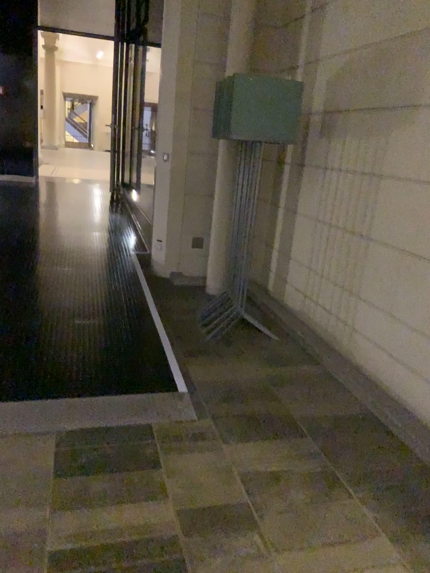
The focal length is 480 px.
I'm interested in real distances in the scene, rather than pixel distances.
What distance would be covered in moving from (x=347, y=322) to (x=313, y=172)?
1.26m

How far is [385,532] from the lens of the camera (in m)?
1.80

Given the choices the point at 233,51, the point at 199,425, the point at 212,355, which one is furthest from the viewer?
the point at 233,51

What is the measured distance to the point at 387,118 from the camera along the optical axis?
9.48ft

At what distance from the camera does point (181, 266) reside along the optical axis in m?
4.92

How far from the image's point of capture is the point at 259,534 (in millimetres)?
1750

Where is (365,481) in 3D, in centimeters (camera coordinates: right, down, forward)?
(66, 88, 209)

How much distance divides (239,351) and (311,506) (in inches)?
58.3

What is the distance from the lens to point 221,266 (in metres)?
4.38

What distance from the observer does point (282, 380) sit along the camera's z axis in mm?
2947

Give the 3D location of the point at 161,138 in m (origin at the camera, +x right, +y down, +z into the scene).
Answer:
(-0.52, -1.39, 4.70)

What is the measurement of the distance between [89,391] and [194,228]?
268cm

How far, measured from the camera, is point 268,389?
282 cm

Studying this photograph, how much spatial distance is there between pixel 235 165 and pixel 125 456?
2756mm

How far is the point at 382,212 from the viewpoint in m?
2.94

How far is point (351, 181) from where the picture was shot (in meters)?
3.30

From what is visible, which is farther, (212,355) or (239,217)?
(239,217)

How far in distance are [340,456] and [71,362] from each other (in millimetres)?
1575

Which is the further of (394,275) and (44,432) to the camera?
(394,275)

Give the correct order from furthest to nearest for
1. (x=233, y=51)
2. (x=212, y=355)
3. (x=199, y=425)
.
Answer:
(x=233, y=51) > (x=212, y=355) > (x=199, y=425)

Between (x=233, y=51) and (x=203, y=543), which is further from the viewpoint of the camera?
(x=233, y=51)

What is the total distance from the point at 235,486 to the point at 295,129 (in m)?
2.73

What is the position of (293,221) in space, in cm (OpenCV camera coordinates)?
(69, -51, 414)
